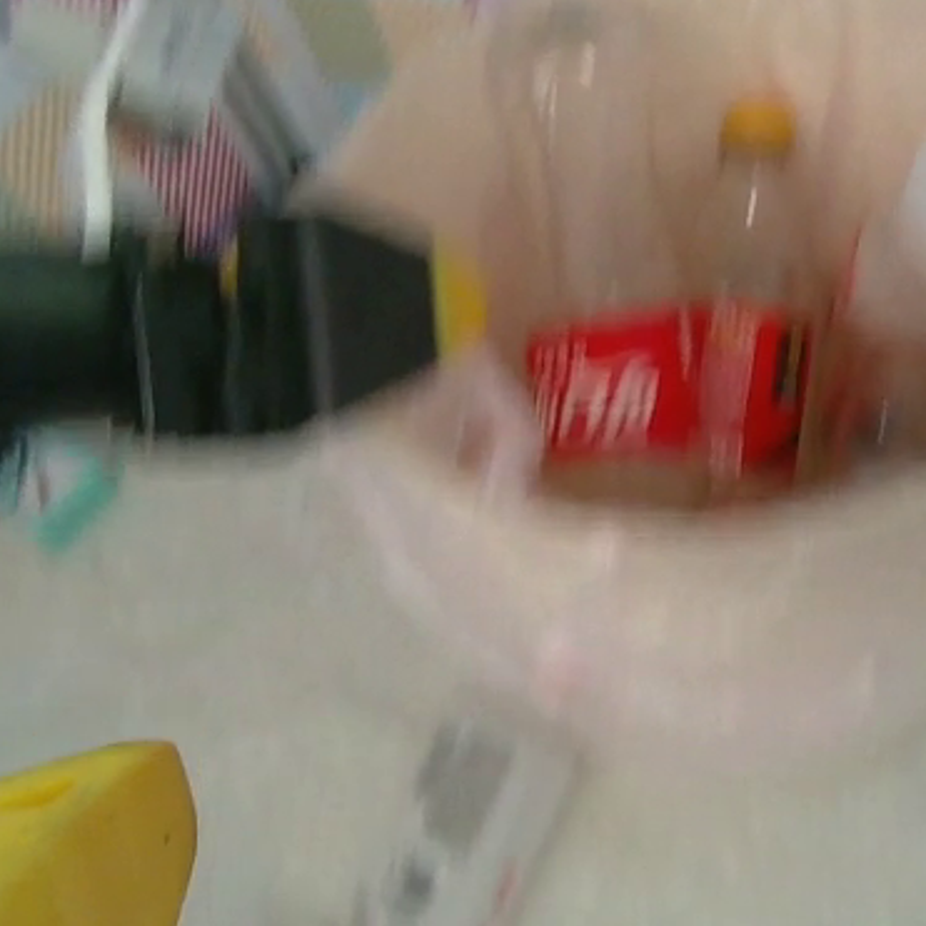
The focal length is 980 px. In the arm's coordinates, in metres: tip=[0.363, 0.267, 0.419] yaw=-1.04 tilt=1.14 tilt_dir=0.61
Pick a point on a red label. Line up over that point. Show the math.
Red label: pixel (615, 390)
Where the gripper would land: below the picture
Error right in the picture: about -0.020 m
Error up in the picture: about 0.187 m
Picture right, in the arm's axes = (cos(yaw), sin(yaw)) = (cos(-1.04), sin(-1.04)) = (0.506, -0.862)
Picture up, in the arm's axes = (-sin(yaw), cos(yaw)) = (0.862, 0.506)
Move = error right * picture right + error up * picture up = -0.020 * (0.506, -0.862) + 0.187 * (0.862, 0.506) = (0.151, 0.112) m
Goal = tip + move = (0.363, 0.267) + (0.151, 0.112) = (0.514, 0.379) m
Length of the move = sqrt(0.151^2 + 0.112^2) = 0.188 m
Lined up to begin with (within 0.02 m)? 0.188 >= 0.02, so no
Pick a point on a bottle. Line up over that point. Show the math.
Bottle: pixel (765, 293)
Where the gripper would land: below the picture
Error right in the picture: about 0.038 m
Error up in the picture: about 0.260 m
Picture right, in the arm's axes = (cos(yaw), sin(yaw)) = (cos(-1.04), sin(-1.04)) = (0.506, -0.862)
Picture up, in the arm's axes = (-sin(yaw), cos(yaw)) = (0.862, 0.506)
Move = error right * picture right + error up * picture up = 0.038 * (0.506, -0.862) + 0.260 * (0.862, 0.506) = (0.243, 0.099) m
Goal = tip + move = (0.363, 0.267) + (0.243, 0.099) = (0.606, 0.366) m
Length of the move = sqrt(0.243^2 + 0.099^2) = 0.262 m
Lined up to begin with (within 0.02 m)? 0.262 >= 0.02, so no
